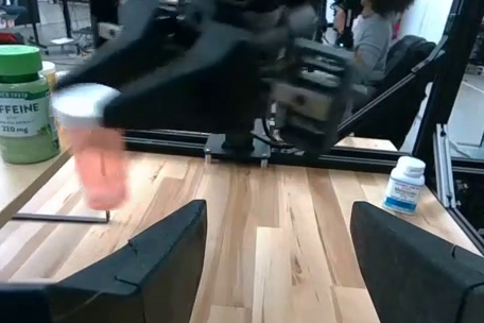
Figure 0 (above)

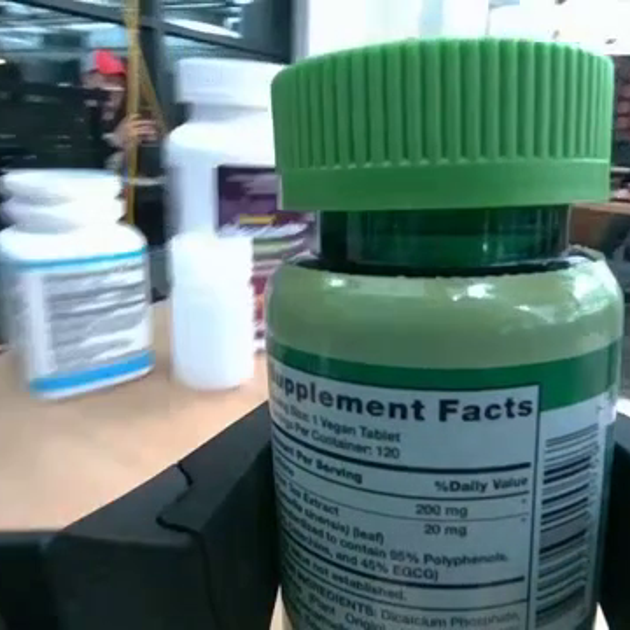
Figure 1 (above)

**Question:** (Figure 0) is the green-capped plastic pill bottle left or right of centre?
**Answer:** left

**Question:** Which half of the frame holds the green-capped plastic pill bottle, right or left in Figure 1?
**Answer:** right

